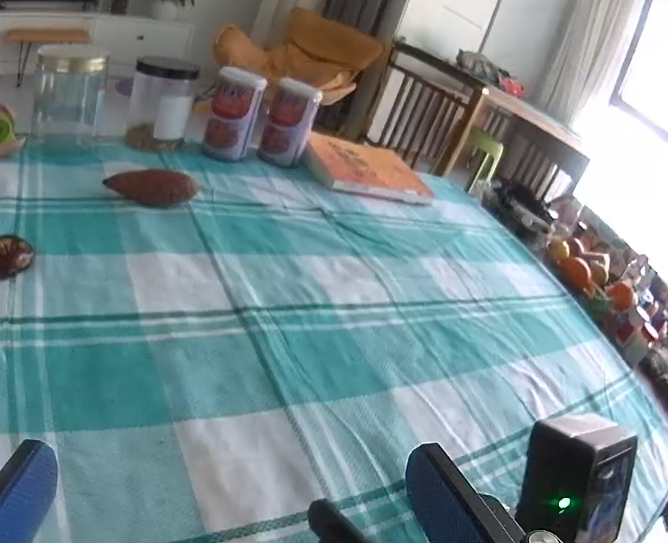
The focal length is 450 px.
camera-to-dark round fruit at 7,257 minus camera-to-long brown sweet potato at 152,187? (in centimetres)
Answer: -14.5 centimetres.
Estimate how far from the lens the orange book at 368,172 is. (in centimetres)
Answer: 69.6 centimetres.
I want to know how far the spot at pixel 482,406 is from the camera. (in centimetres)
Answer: 39.7 centimetres.
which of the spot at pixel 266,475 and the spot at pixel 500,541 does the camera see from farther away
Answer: The spot at pixel 266,475.
